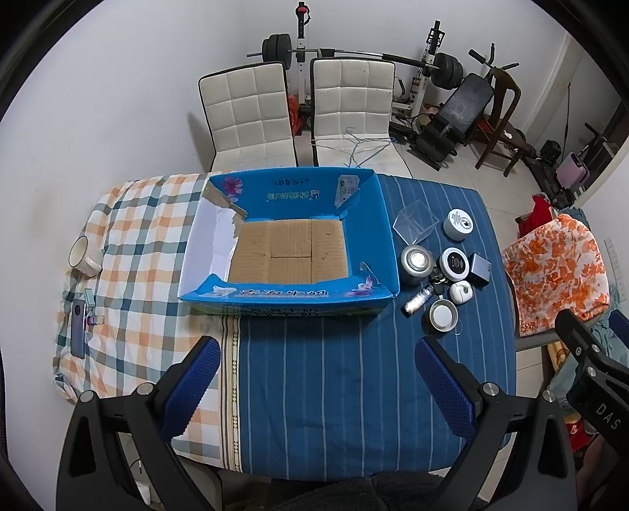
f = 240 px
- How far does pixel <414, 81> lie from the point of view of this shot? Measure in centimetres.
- About 145.5 cm.
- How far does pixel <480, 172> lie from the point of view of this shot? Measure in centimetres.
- About 162.2 cm.
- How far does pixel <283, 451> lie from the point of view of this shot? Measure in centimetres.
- About 33.2 cm.
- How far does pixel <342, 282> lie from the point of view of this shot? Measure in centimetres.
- About 42.9 cm.
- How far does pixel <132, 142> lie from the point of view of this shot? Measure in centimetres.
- About 61.1 cm.
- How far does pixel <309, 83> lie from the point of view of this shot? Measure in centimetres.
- About 163.0 cm.
